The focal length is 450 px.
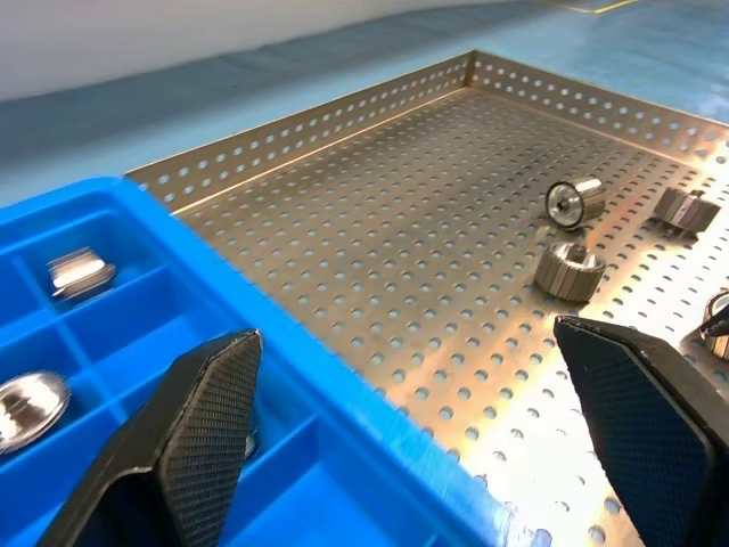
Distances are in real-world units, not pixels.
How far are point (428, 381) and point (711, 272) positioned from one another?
0.222 meters

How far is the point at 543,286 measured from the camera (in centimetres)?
27.9

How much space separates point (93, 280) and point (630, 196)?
1.259 feet

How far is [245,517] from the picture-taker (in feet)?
0.533

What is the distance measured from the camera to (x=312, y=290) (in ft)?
0.901

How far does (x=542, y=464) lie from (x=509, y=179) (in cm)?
25.3

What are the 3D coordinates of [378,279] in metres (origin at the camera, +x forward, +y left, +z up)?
(0.283, -0.009, -0.002)

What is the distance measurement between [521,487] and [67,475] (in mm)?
179

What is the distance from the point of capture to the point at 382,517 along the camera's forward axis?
163mm

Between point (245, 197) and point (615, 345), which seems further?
point (245, 197)

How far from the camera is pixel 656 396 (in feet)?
0.226

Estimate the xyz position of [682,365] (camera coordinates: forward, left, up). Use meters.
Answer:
(0.074, -0.053, -0.015)

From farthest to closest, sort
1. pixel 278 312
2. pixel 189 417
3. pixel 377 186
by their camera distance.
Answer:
pixel 377 186, pixel 278 312, pixel 189 417

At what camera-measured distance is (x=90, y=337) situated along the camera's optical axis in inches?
8.07

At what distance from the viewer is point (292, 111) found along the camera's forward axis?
0.470 meters

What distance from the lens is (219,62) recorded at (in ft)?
1.774

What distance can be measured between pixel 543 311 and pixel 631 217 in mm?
141

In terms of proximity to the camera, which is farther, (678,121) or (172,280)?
(678,121)

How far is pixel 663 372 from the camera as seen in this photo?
7.1 centimetres

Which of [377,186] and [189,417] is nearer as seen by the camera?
[189,417]

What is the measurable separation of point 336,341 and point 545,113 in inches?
14.83

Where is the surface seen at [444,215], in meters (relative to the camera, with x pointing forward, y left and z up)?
(0.340, -0.060, 0.046)

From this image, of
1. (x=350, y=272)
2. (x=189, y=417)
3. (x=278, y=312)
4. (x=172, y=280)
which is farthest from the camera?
(x=350, y=272)
